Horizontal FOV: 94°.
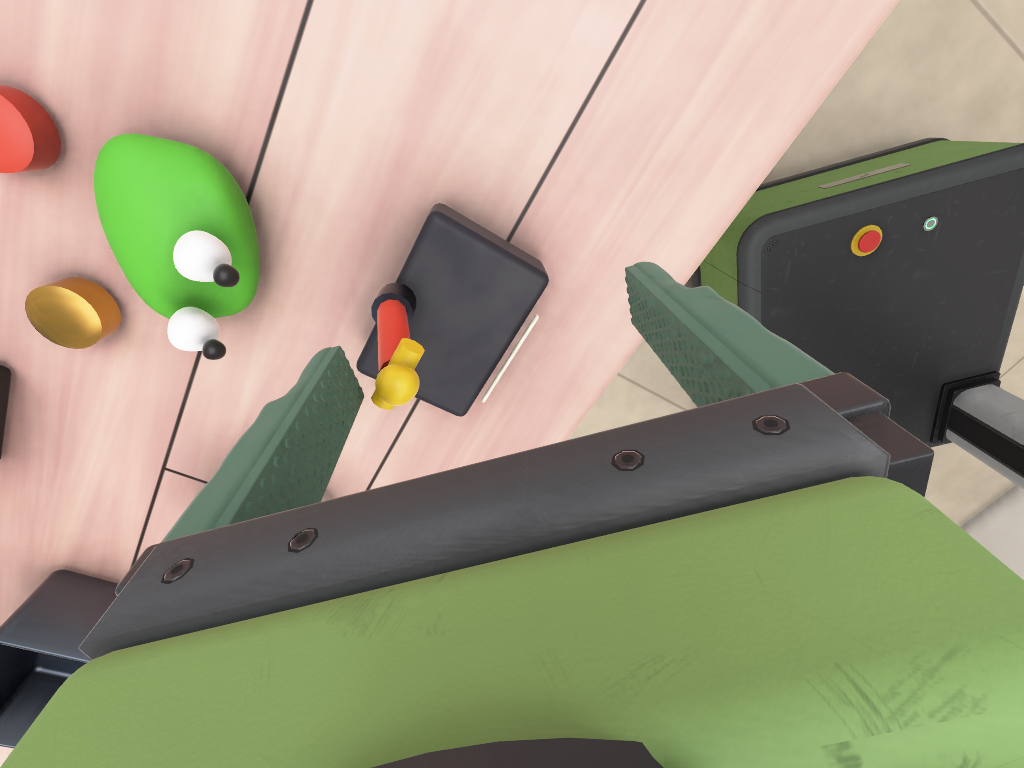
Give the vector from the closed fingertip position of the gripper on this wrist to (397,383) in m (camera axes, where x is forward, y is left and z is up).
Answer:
(-0.012, 0.033, -0.019)

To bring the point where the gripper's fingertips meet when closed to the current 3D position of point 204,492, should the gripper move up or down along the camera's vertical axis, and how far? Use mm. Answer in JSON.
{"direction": "down", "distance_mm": 45}

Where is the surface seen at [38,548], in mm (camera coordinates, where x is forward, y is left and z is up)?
(354, 353, -123)

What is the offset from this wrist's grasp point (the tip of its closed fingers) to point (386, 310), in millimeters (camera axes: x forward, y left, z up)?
(33, 48, 15)

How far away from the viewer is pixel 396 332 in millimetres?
200

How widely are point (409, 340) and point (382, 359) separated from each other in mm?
14

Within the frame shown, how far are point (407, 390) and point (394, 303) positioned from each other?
6.6 centimetres

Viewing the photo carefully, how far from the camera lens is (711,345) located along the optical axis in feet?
0.367

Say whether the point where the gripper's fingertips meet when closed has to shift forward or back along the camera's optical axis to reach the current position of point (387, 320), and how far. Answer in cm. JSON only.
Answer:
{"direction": "forward", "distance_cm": 2.5}

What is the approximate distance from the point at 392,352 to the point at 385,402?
20mm

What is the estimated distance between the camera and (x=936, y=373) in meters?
0.874

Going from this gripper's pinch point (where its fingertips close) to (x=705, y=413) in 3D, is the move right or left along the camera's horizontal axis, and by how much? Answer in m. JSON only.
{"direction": "right", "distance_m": 0.039}

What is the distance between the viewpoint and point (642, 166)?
0.835 feet

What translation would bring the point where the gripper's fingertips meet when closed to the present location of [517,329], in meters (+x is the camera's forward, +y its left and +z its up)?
(0.074, -0.012, 0.010)

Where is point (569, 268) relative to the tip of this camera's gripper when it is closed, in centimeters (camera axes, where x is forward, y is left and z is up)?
(9.4, -4.3, 4.9)

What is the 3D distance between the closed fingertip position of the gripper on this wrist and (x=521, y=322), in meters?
0.074

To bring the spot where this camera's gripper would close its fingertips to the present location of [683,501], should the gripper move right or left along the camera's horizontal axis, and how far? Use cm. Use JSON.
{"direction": "right", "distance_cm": 3.1}

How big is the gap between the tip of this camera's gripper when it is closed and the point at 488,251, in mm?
70

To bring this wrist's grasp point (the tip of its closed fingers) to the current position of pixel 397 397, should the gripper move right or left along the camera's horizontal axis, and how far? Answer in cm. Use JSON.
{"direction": "left", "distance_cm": 3.3}

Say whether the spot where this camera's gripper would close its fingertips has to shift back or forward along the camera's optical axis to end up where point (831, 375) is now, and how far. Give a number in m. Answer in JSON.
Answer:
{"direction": "back", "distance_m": 0.096}
